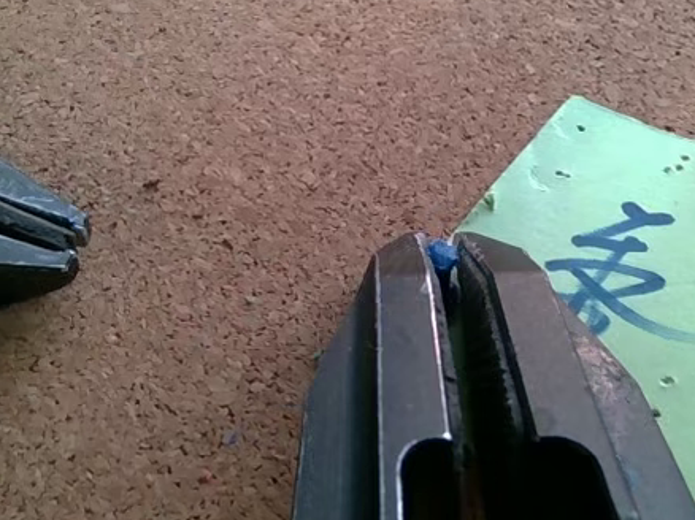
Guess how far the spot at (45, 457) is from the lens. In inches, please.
3.8
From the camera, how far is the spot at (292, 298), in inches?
4.2
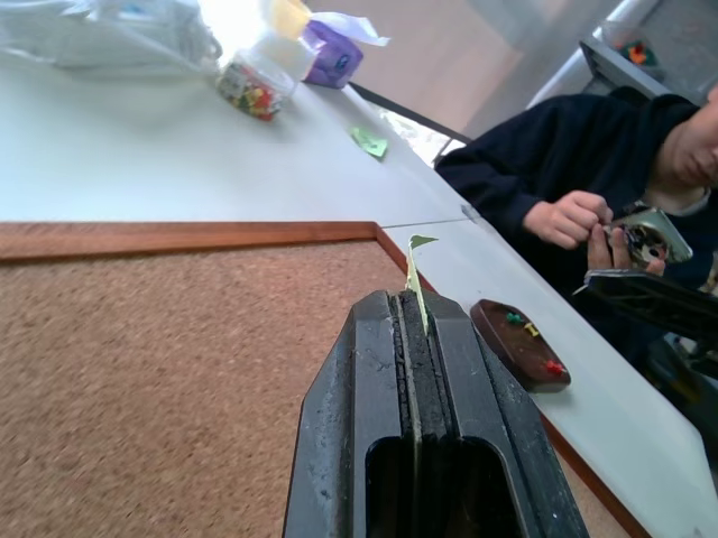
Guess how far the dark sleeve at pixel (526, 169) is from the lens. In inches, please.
31.7
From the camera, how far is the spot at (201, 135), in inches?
12.4
